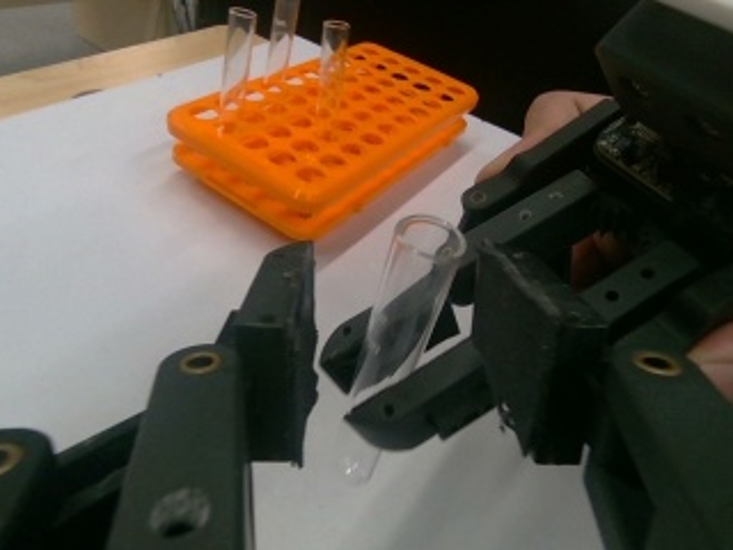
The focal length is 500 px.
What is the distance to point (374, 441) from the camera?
0.124 m

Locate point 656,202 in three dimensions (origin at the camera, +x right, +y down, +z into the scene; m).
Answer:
(0.074, -0.019, 0.131)

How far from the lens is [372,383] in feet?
0.439

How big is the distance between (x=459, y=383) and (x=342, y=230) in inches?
8.90

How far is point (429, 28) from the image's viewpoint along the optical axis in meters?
1.016

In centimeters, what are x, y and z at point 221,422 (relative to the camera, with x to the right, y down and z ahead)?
(-1.8, 1.8, 5.9)

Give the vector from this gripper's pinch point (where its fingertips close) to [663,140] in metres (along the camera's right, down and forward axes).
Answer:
(0.071, -0.041, 0.017)

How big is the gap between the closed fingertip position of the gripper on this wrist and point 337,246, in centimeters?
21.3

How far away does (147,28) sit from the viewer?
1.604m

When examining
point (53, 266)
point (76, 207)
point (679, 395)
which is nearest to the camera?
point (679, 395)

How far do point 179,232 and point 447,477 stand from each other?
206 mm

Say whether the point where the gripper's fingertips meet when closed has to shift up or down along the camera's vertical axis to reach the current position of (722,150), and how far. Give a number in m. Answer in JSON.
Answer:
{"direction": "up", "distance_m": 0.033}

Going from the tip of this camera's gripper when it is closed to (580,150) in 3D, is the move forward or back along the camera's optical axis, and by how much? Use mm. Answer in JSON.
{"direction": "forward", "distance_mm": 37}

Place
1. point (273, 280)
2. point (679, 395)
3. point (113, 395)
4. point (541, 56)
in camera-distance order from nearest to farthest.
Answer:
point (679, 395) < point (273, 280) < point (113, 395) < point (541, 56)

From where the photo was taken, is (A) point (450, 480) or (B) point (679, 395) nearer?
(B) point (679, 395)

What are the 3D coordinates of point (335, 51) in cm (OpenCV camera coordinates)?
(-1.9, -13.3, 29.4)

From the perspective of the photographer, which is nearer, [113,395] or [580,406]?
[580,406]

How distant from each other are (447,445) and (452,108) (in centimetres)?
27.2

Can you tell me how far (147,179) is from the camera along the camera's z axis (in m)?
0.329

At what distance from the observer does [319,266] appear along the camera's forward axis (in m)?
0.305

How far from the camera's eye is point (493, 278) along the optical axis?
9.3cm

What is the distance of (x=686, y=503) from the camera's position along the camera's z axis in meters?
0.050

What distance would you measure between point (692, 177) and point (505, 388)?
81mm

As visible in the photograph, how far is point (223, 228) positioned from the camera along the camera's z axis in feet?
1.021

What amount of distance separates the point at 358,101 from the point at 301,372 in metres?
0.332

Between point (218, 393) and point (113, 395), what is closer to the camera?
point (218, 393)

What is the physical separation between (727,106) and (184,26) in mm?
1864
